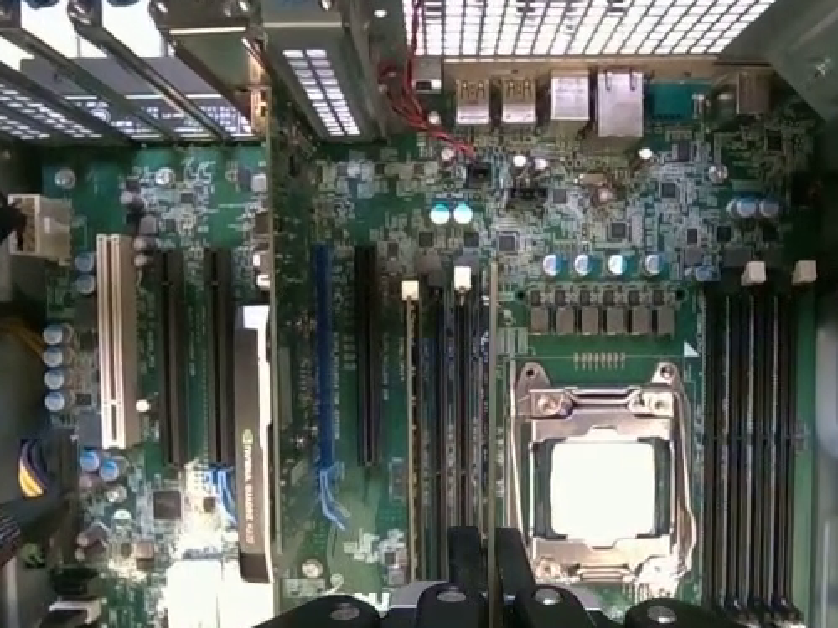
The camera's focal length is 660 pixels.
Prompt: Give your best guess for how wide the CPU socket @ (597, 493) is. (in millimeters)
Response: Around 75 mm

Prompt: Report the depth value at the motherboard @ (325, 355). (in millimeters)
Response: Around 273 mm

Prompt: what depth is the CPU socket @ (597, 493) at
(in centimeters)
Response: Around 27.0 cm

